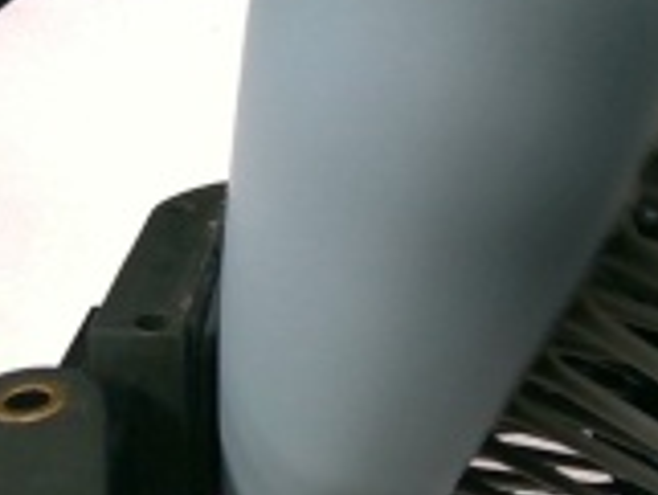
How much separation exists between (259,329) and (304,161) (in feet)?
0.05

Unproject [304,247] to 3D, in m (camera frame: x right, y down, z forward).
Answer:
(-0.002, 0.000, 0.060)

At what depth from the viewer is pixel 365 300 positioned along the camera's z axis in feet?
0.20

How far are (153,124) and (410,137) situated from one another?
16.07 inches

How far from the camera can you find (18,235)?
16.53 inches

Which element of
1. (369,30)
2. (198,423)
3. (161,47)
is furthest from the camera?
(161,47)

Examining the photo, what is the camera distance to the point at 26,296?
392mm

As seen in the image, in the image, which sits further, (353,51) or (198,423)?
(198,423)

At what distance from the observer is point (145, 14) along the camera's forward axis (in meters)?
0.51

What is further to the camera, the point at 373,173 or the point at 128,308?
the point at 128,308

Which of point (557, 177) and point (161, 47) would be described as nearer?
point (557, 177)

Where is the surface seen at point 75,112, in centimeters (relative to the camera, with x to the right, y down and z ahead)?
(-13.4, -7.2, 47.0)

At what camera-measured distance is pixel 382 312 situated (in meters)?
0.06

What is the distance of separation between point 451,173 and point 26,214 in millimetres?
404

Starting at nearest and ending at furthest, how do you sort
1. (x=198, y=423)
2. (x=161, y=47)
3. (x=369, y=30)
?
(x=369, y=30) < (x=198, y=423) < (x=161, y=47)

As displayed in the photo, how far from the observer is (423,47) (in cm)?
4.9

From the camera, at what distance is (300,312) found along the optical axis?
6.4 cm

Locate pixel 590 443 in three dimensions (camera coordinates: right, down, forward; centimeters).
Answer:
(2.3, 1.7, 7.7)

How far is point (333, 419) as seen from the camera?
68mm

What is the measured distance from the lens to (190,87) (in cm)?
45.7

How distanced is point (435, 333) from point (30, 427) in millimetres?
33
